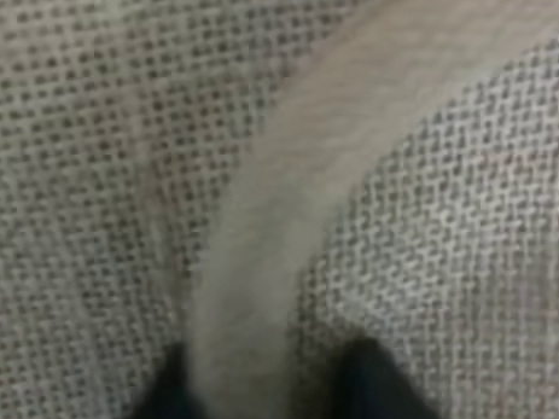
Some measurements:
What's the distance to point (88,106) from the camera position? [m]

About 0.09 m from the camera.

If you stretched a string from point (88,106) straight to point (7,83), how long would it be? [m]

Roughly 0.01 m in a straight line.

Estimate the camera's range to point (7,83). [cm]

I'd say 8 cm.

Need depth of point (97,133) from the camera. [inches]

It's roughly 3 in from the lens.

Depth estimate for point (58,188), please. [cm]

The depth is 9 cm.

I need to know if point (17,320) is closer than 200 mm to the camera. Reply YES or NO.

YES

